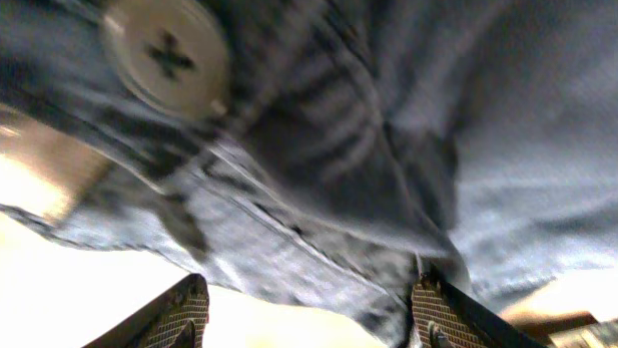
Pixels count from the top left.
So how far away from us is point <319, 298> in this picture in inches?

5.5

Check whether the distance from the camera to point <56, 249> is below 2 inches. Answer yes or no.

no

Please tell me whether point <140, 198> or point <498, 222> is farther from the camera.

point <498, 222>

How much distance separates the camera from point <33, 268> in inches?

3.7

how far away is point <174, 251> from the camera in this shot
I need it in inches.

3.9

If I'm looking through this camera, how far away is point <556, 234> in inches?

4.9

